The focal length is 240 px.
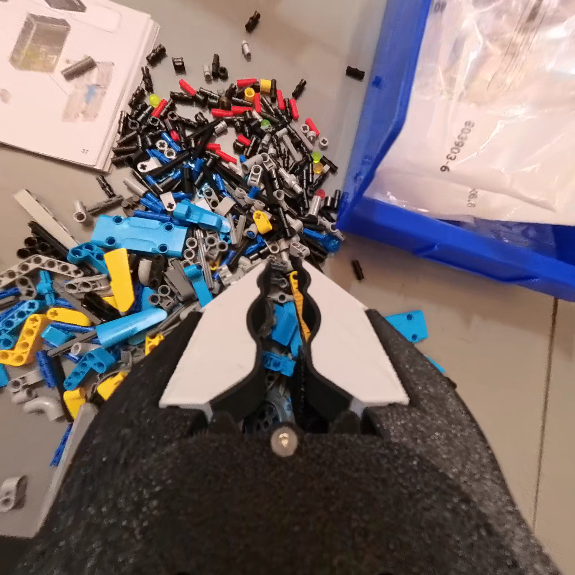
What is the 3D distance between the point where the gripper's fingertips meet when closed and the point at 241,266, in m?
0.038

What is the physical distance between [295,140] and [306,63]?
0.252ft

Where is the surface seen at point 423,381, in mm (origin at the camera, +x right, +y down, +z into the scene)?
(38, 27, 68)

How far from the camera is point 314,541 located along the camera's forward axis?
0.039m

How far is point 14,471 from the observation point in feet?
0.479

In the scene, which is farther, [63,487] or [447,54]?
[447,54]

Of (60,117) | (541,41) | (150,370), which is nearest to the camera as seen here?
(150,370)

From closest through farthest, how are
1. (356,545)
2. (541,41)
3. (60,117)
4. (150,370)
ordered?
(356,545) < (150,370) < (541,41) < (60,117)

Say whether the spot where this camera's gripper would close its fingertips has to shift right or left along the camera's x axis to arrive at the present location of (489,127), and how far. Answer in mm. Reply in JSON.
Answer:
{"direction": "right", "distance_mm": 112}

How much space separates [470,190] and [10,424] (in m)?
0.324

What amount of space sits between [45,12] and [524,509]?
521mm

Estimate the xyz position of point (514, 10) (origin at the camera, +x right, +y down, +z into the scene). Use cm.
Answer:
(12.6, -15.4, 13.4)

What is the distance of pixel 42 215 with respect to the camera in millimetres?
155

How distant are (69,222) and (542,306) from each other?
38.8cm

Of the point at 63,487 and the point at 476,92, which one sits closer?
the point at 63,487

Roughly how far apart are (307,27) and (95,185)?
218mm

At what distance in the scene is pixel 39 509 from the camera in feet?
0.479

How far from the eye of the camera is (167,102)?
0.582 feet

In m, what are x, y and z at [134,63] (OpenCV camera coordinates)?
(-0.113, -0.165, 0.177)

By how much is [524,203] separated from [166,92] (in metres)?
0.259

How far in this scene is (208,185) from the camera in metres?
0.177

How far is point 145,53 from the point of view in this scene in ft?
0.594

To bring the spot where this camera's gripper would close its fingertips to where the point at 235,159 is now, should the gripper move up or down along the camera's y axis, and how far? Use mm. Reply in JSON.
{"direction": "up", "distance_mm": 82}

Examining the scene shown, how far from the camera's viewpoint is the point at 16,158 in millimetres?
162

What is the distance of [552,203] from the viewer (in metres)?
0.121

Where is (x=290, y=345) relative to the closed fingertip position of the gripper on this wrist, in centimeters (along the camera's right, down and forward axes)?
(0.3, 5.5, 1.4)
